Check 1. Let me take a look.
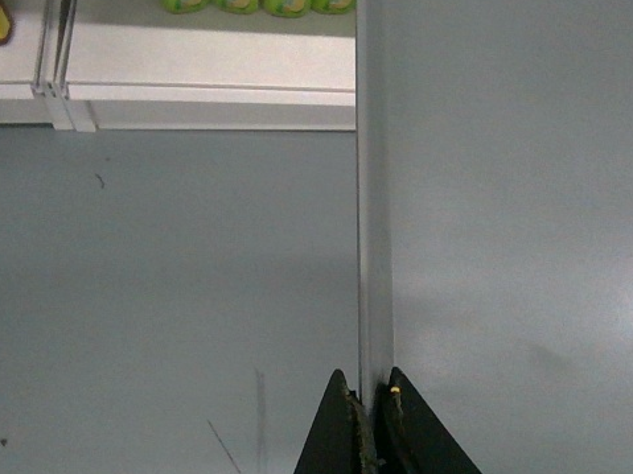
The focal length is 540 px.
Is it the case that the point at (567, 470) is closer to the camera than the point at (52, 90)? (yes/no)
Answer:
yes
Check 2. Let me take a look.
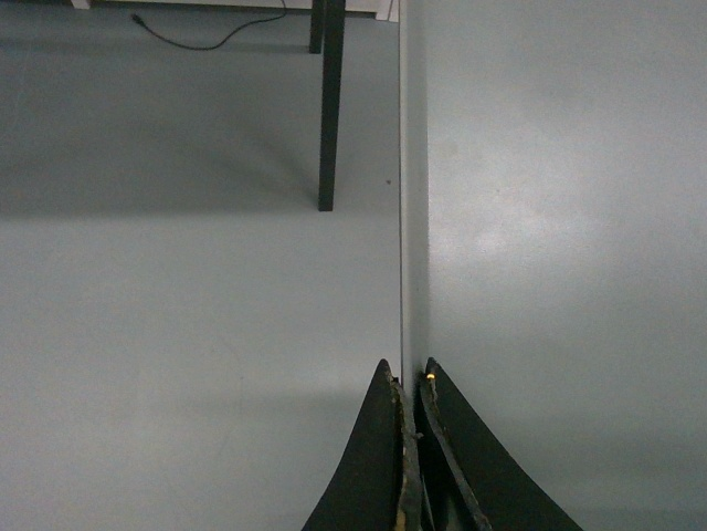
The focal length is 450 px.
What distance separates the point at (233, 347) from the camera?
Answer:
approximately 95.9 centimeters
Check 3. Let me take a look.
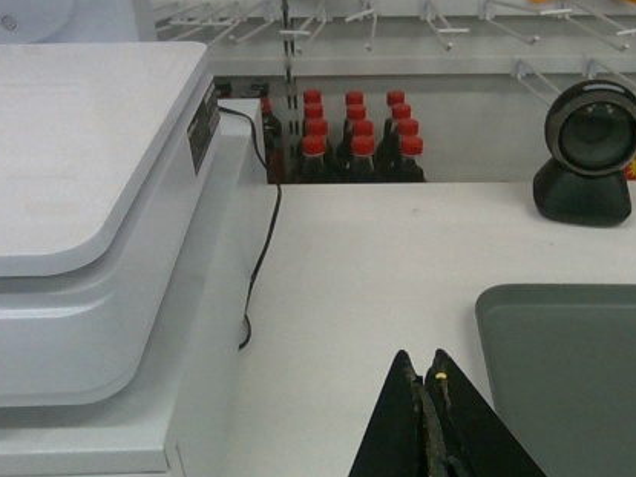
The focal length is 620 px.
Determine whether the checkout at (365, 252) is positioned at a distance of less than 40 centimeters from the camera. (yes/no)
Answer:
no
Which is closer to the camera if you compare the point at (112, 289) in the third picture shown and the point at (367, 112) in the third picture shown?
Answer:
the point at (112, 289) in the third picture shown
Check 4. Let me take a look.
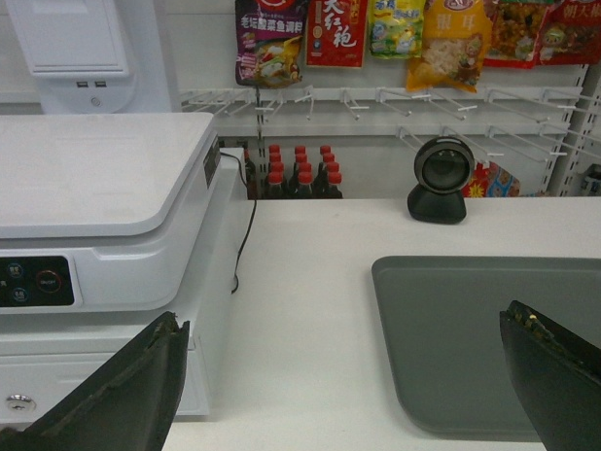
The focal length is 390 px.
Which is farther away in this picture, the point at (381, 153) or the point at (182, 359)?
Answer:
the point at (381, 153)
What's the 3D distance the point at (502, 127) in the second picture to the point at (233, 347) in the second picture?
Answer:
approximately 91.7 centimeters
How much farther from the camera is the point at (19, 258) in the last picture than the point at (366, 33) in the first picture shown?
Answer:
14.7 centimeters
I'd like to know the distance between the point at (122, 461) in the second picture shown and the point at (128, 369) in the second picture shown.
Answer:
approximately 18.1 centimeters
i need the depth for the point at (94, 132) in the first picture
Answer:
approximately 112.8 centimeters
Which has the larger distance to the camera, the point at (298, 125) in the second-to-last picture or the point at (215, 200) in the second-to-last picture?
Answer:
the point at (298, 125) in the second-to-last picture
